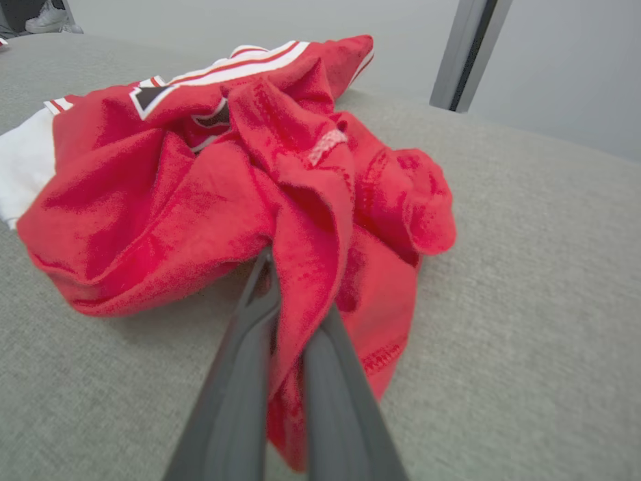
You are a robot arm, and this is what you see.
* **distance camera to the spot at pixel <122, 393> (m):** 0.11
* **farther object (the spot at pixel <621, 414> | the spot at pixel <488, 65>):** spot at pixel <488, 65>
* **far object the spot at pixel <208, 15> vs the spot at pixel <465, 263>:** spot at pixel <208, 15>
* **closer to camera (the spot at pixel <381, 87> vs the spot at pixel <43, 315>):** spot at pixel <43, 315>
